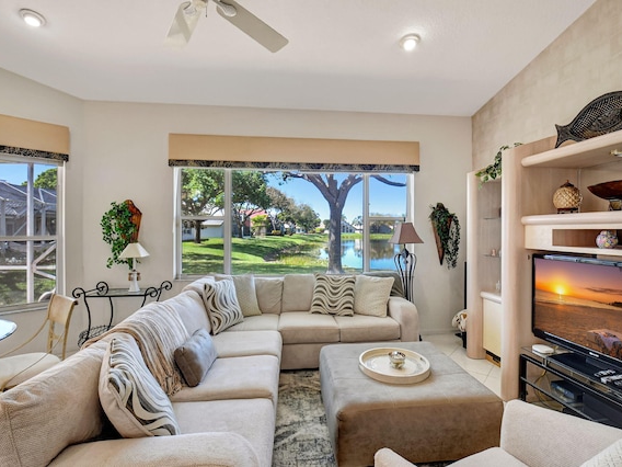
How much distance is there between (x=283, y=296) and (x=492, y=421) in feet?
7.43

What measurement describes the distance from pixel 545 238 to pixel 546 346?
0.84 metres

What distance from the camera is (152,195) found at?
12.3 ft

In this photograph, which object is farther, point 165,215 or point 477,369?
point 165,215

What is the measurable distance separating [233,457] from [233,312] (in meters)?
2.01

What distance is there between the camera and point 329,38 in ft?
8.75

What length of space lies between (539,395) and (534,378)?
0.12m

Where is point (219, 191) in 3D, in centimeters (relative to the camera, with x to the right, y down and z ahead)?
(-115, -53, 396)

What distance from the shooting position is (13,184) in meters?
3.33

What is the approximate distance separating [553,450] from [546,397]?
1.38 metres

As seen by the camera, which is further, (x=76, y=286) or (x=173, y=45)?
(x=76, y=286)

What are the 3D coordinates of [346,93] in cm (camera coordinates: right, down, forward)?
(41, -158, 349)

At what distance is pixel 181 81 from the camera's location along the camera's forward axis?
3.29 metres

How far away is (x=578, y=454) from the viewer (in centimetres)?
105

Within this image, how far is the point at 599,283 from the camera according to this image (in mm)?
1895

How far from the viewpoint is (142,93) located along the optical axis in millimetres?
3496

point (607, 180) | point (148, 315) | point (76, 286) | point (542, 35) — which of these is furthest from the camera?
point (76, 286)

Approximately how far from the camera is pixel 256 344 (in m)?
2.47

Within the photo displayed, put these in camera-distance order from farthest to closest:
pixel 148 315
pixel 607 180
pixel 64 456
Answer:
pixel 607 180
pixel 148 315
pixel 64 456

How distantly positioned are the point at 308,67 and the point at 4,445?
10.6ft

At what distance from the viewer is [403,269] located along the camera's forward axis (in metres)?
3.98

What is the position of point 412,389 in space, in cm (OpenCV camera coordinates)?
(59, 91, 179)

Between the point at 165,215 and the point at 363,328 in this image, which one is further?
the point at 165,215
